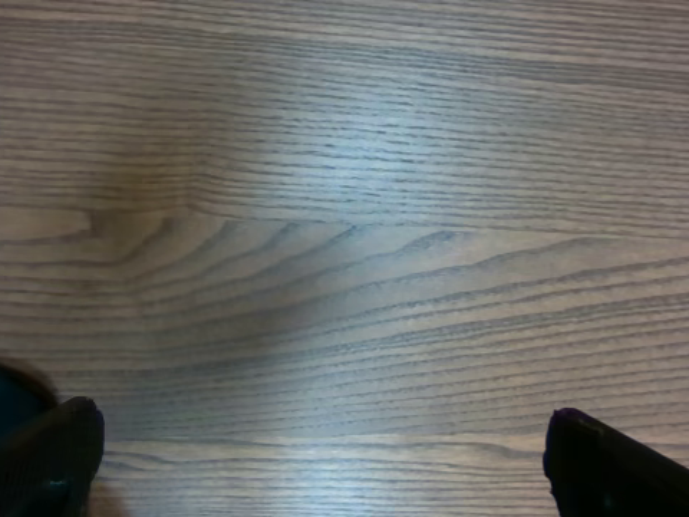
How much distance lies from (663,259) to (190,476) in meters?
0.30

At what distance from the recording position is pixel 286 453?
260mm

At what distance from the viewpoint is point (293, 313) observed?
0.813ft

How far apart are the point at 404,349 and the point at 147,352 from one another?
0.14 m

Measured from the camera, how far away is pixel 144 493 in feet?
0.82

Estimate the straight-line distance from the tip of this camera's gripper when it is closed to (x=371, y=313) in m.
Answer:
0.16

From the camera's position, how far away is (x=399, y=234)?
0.25 meters

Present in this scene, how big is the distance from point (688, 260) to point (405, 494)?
0.22m

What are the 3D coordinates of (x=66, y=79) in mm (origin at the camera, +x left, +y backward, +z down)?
(130, -212, -84)

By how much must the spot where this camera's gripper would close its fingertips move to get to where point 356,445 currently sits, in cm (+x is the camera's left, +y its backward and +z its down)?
(-1.1, -17.1, 7.3)

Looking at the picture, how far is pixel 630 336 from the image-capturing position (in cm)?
28.1

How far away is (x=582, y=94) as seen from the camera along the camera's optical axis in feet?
0.83

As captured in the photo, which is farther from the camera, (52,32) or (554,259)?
(554,259)

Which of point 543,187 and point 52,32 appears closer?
point 52,32

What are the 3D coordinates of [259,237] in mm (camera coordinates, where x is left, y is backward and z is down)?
(44, -238, -11)

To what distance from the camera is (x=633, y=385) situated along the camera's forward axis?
0.29 m

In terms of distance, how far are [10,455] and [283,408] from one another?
0.643 feet

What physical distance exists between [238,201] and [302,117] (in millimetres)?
53

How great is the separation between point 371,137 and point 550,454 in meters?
0.18

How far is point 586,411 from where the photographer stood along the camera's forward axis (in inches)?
11.22

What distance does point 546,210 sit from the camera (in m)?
0.26

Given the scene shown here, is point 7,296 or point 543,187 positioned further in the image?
point 543,187

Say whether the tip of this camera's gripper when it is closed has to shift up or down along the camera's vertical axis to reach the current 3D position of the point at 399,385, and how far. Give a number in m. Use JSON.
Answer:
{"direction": "down", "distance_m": 0.038}

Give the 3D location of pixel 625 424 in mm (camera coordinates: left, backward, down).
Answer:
(-173, -291, 102)

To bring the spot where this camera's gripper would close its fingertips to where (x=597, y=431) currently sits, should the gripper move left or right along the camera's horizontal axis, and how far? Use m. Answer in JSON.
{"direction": "right", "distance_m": 0.048}
